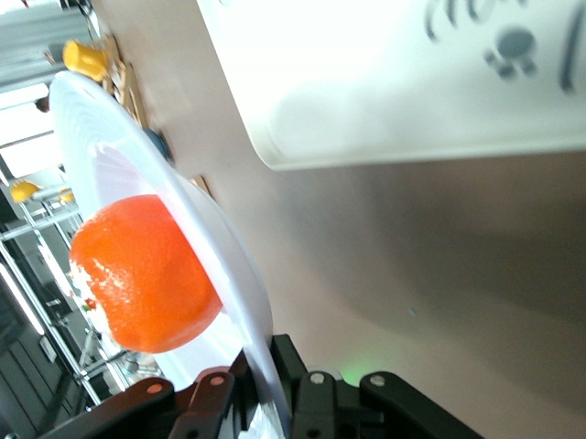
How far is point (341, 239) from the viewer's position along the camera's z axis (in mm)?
338

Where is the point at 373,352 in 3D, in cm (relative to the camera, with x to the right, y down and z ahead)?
(8.5, 14.5, 38.8)

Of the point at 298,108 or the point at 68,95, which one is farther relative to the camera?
the point at 298,108

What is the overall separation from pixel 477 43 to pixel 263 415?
0.583 feet

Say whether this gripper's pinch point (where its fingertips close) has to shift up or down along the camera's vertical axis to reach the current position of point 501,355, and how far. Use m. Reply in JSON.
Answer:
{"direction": "down", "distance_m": 0.026}

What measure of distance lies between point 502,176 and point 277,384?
0.473 ft

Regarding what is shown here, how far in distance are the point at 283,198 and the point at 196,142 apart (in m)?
0.30

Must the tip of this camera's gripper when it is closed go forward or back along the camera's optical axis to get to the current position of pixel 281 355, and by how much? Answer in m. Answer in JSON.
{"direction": "back", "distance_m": 0.029}

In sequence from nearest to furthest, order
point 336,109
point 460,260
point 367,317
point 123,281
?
1. point 123,281
2. point 460,260
3. point 336,109
4. point 367,317

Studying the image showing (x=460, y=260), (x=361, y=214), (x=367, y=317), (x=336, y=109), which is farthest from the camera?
(x=367, y=317)

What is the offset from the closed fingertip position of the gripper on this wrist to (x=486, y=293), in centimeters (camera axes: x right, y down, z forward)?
(12.6, -1.6, 4.9)

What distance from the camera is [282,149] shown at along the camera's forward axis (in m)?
0.35

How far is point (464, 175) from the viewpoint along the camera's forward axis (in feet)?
0.63

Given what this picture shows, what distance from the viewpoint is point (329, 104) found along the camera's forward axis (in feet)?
0.85

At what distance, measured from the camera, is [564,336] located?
18.1cm

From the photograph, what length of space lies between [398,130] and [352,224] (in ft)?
0.37

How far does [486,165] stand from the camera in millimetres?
178

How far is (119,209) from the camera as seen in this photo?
0.514 ft

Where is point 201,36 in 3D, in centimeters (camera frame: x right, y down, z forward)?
(-10.8, -21.5, 40.8)

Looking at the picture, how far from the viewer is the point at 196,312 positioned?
0.497 feet

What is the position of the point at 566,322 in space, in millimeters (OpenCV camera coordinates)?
(137, 51, 177)

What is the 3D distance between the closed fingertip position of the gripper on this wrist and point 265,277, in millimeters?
482

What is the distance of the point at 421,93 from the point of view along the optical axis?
0.617 feet

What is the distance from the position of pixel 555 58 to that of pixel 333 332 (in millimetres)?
394

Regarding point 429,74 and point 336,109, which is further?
point 336,109

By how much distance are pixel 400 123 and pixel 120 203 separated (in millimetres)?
158
